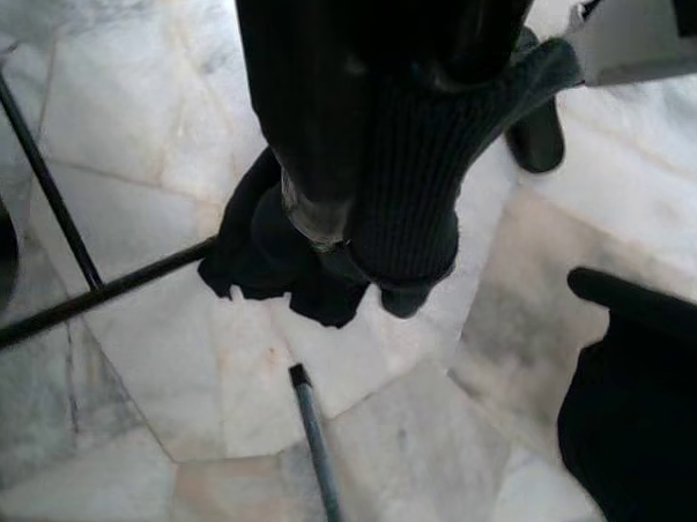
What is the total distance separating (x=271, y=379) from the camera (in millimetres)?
668

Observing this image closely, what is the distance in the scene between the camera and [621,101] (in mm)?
623

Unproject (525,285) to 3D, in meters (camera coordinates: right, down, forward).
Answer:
(0.250, 0.035, 0.661)

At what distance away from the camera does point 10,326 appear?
1.302 ft

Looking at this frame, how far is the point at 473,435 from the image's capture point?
27.49 inches

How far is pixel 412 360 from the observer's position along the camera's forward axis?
67.3cm

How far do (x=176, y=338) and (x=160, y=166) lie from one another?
239mm

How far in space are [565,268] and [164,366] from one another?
58.8 cm

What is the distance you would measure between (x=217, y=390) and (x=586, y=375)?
50.1 cm

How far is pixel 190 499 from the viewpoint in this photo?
0.696 m

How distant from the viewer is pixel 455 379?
0.681 m

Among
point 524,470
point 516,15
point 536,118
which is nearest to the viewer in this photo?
point 516,15

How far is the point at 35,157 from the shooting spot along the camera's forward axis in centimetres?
46.1

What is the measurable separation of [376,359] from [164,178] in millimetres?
385

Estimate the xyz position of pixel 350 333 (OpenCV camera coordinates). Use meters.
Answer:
(0.002, 0.103, 0.662)

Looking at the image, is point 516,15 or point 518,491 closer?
point 516,15

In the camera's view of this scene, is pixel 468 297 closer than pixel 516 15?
No
